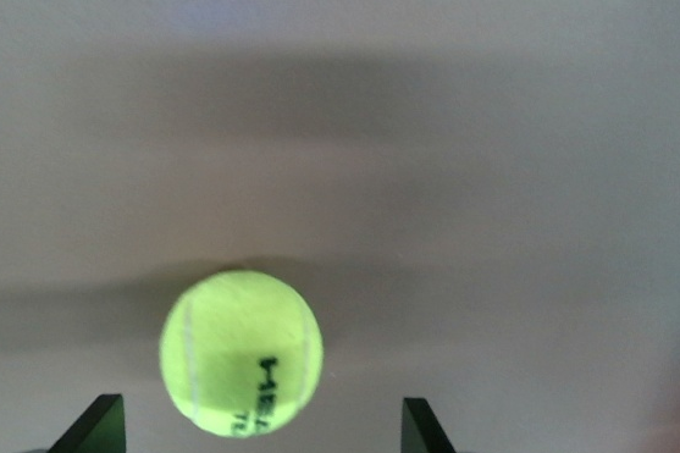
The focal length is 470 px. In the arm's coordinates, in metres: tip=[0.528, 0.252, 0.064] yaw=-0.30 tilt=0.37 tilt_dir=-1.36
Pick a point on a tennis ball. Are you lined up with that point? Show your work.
Tennis ball: at (241, 352)
Spot straight below the gripper: (263, 386)
Offset right in the picture ≈ -0.007 m
Offset up in the picture ≈ 0.015 m
Picture right, in the arm's axes = (cos(yaw), sin(yaw)) = (cos(-0.30), sin(-0.30)) = (0.955, -0.296)
Picture up, in the arm's axes = (-sin(yaw), cos(yaw)) = (0.296, 0.955)
Move = offset right · picture right + offset up · picture up = -0.007 · (0.955, -0.296) + 0.015 · (0.296, 0.955) = (-0.002, 0.016) m
Goal = tip + move = (0.528, 0.252) + (-0.002, 0.016) = (0.526, 0.268) m
Distance to move = √((-0.002)² + 0.016²) = 0.016 m
Lined up (within 0.02 m)? 0.016 < 0.02, so yes
